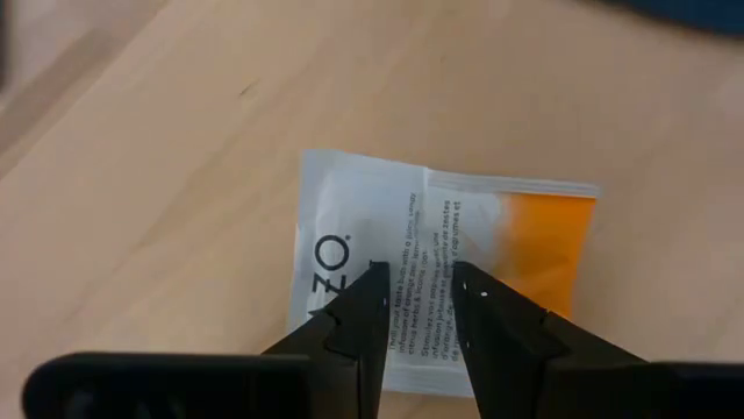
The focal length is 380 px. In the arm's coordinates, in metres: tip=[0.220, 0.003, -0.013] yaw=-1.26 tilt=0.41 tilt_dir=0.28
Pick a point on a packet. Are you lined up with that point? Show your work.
Packet: pixel (348, 221)
Spot straight below the gripper: (410, 278)
Offset right in the image ~ -0.018 m
Offset up in the image ~ 0.017 m
Image right, in the arm's axes = (cos(yaw), sin(yaw)) = (cos(-1.26), sin(-1.26)) = (0.306, -0.952)
Image up, in the arm's axes = (-sin(yaw), cos(yaw)) = (0.952, 0.306)
Move = offset right * image right + offset up * image up = -0.018 * (0.306, -0.952) + 0.017 * (0.952, 0.306) = (0.011, 0.022) m
New position = tip + move = (0.220, 0.003) + (0.011, 0.022) = (0.231, 0.025) m
Length of the move = sqrt(0.011**2 + 0.022**2) = 0.025 m
Lined up (within 0.02 m)? 0.025 >= 0.02, so no
